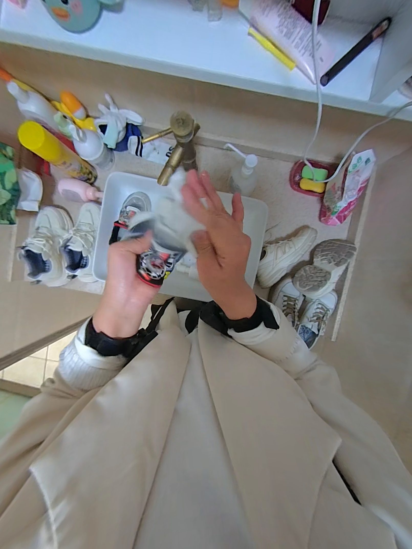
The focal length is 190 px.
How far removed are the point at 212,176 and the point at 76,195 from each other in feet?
1.463

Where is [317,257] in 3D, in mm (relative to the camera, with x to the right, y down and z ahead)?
(364, -54, 623)

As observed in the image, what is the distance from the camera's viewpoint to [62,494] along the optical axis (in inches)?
5.33

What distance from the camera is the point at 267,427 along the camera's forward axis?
0.569 feet

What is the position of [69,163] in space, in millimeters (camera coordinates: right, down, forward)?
(-382, -310, 535)

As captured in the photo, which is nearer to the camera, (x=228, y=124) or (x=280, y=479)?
(x=280, y=479)

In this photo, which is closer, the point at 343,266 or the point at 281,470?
the point at 281,470

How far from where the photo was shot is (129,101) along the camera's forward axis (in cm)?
55.6

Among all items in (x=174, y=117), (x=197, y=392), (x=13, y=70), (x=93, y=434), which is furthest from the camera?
(x=13, y=70)

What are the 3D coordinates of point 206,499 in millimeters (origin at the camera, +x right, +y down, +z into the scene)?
(0, 165, 141)

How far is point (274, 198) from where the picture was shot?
2.159 ft

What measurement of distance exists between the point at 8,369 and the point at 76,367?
1753mm

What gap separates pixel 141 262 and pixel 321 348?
72.9 cm

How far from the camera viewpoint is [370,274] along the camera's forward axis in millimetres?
566

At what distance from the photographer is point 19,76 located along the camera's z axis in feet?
1.678

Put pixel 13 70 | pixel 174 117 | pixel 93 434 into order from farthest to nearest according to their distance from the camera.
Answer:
1. pixel 13 70
2. pixel 174 117
3. pixel 93 434

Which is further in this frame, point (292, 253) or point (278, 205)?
point (278, 205)

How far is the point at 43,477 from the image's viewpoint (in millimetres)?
141

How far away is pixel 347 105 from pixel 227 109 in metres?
0.347

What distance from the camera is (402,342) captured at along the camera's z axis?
1.463ft

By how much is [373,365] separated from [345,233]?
0.417 metres

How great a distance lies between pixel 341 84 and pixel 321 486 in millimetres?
465

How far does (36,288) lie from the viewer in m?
0.751
